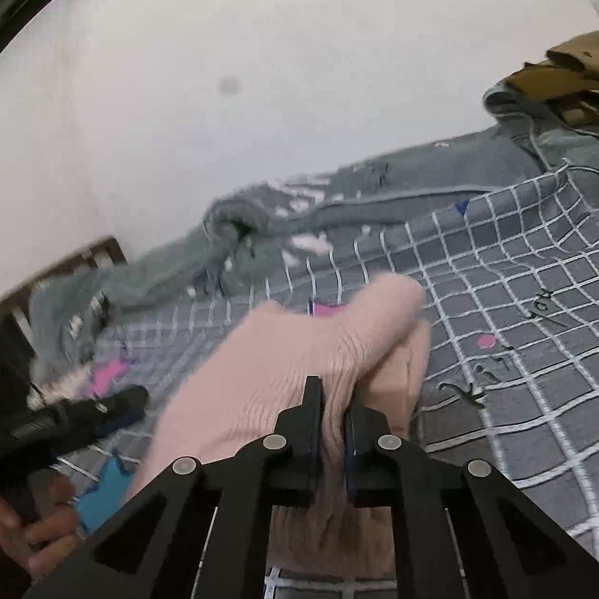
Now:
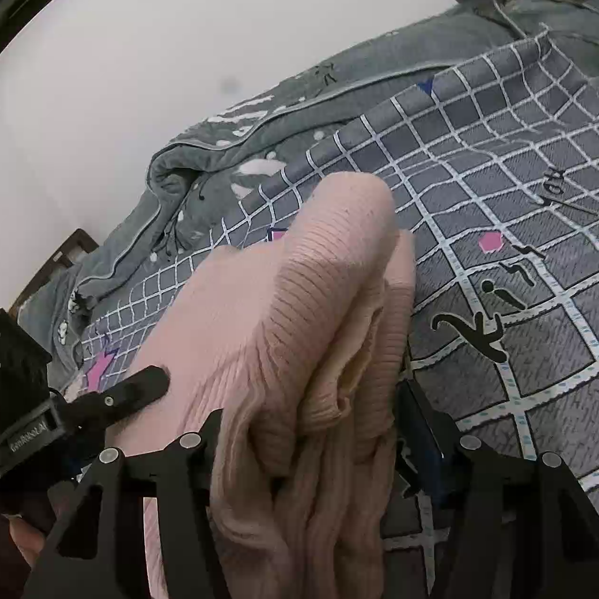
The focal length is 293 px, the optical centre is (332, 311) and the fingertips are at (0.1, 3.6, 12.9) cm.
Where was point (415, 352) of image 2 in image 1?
[424, 401]
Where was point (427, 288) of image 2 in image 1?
[437, 366]
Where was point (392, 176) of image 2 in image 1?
[421, 280]
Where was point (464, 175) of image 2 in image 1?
[476, 289]
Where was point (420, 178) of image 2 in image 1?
[443, 287]
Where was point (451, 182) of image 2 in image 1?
[465, 293]
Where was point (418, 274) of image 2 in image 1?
[432, 356]
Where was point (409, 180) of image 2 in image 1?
[434, 287]
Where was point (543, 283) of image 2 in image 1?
[516, 369]
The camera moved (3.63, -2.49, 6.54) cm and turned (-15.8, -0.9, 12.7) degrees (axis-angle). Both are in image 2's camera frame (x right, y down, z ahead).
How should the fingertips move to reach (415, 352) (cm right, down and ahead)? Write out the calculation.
In image 1: (424, 401)
Lens distortion: too large to triangulate
Estimated depth ≈ 13.0 cm
Right of the camera = (x - centre x) * depth / focal length = (415 - 332) * 13.0 / 293 = 3.7 cm
Down from the camera = (y - centre y) * depth / focal length = (352 - 311) * 13.0 / 293 = 1.8 cm
From the fingertips = (right, down, depth) - fingertips = (3.7, 1.8, 13.0) - (0.1, 3.6, 12.9) = (3.6, -1.8, 0.1) cm
Between the fingers? maybe
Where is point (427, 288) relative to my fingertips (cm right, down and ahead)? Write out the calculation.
In image 1: (437, 366)
Lens distortion: too large to triangulate
Estimated depth ≈ 15.7 cm
Right of the camera ≈ 5.3 cm
Down from the camera ≈ -1.3 cm
From the fingertips = (right, down, depth) - fingertips = (5.3, -1.3, 15.7) - (0.1, 3.6, 12.9) = (5.2, -4.9, 2.8) cm
Between the fingers? no
